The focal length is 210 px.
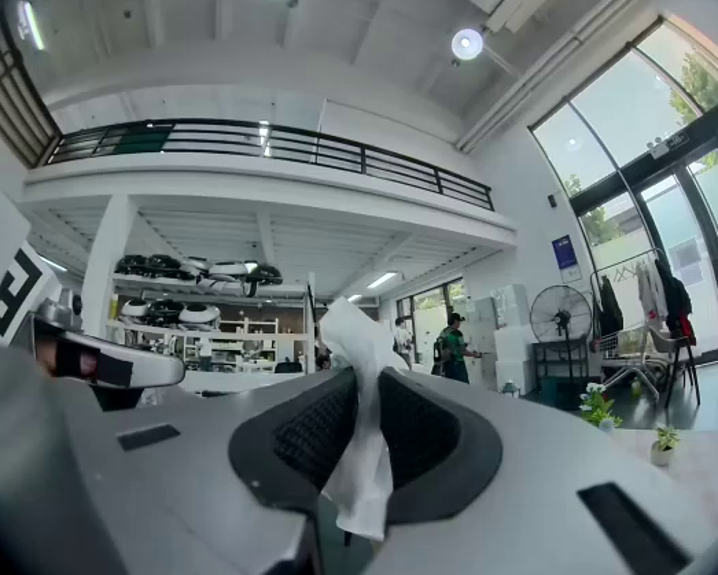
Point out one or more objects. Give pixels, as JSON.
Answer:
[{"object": "tissue", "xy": [368, 472]}]

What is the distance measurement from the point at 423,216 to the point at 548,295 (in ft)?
7.53

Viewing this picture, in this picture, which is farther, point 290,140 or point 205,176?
point 290,140

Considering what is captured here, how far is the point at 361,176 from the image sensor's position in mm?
2205

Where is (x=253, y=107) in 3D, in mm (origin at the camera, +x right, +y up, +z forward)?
(-2308, 3722, 3226)

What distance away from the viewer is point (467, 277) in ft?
13.99

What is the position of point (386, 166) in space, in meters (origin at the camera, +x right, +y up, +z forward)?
(0.411, 1.863, 2.876)

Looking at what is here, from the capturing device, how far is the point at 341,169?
2606mm

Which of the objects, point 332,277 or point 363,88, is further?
point 332,277

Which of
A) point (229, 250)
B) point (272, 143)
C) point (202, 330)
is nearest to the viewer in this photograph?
point (202, 330)

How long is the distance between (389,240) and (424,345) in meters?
3.69

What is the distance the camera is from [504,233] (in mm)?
3061

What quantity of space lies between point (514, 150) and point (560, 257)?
2332 mm

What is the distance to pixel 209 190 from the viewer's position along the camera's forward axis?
5.624ft

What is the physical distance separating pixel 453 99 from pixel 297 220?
4.66 meters

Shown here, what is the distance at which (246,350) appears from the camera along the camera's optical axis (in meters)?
5.08

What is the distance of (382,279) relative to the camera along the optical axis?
4.68 m

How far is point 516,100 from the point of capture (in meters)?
2.35
